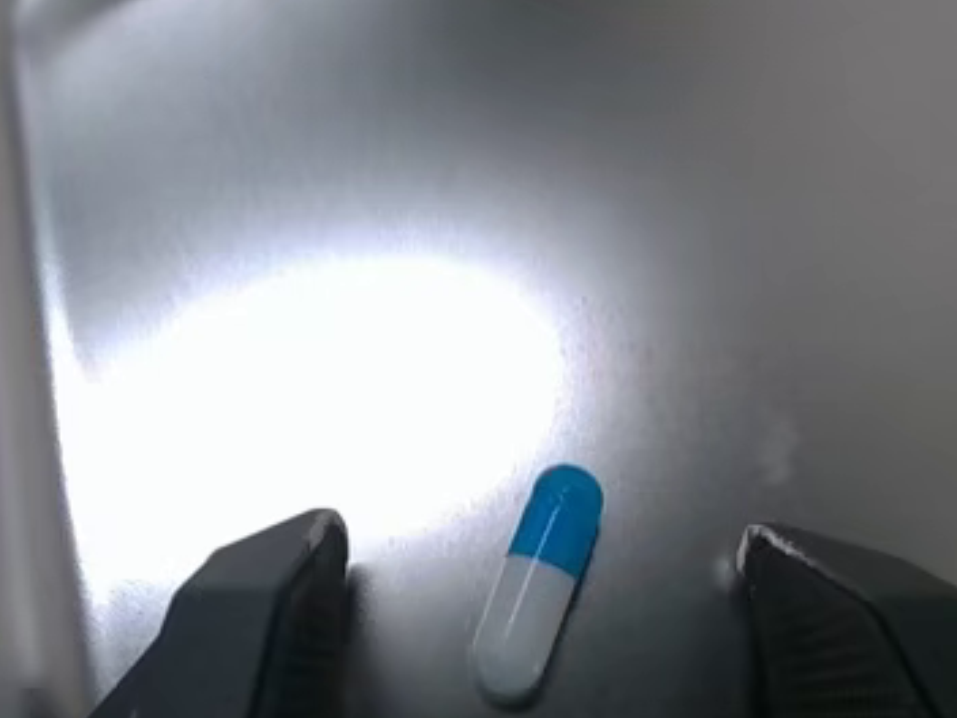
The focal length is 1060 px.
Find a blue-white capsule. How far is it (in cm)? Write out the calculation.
Location: (558, 526)
Endpoints: (490, 700), (582, 470)
Size in the image = sqrt((582 - 490)^2 + (700 - 470)^2) = 248 px
Physical size: about 2.5 cm
Distance from the camera = focal length * physical size / size in the image = 1060 * 2.5 / 248 = 10.7 cm
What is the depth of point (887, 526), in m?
0.111
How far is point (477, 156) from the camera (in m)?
0.125
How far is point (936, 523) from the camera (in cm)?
11.1
